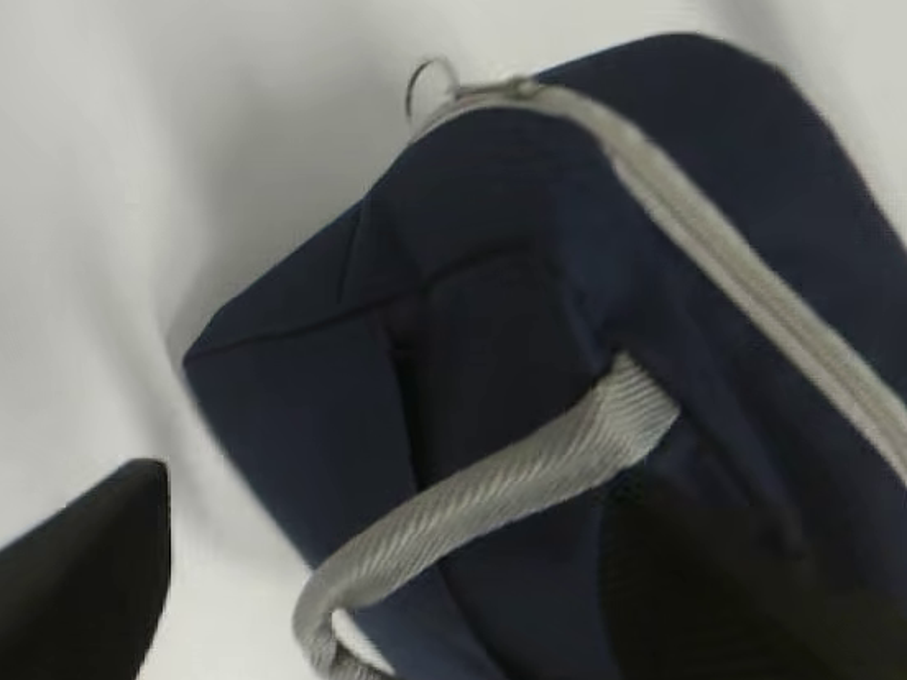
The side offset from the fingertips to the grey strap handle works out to 5 cm right.
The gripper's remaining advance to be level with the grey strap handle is 6 cm.
